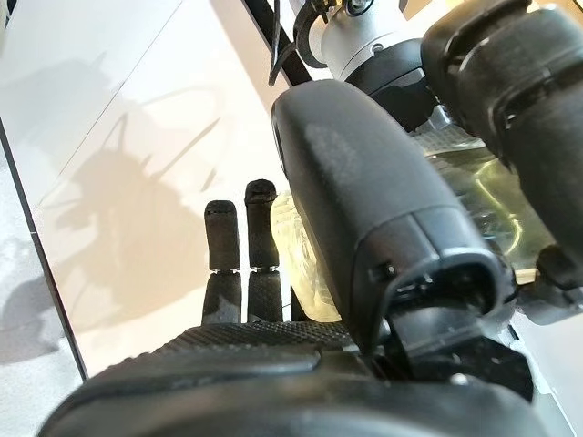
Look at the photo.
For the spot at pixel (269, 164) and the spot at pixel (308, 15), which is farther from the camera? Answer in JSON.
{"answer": "spot at pixel (269, 164)"}
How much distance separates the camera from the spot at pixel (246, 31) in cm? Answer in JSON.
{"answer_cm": 32.6}
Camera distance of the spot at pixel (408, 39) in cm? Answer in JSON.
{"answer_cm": 14.5}
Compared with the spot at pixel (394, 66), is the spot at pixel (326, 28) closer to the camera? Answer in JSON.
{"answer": false}
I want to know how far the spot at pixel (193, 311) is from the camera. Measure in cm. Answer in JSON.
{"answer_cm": 45.2}
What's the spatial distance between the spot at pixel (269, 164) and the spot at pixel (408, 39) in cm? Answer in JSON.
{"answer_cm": 21.2}
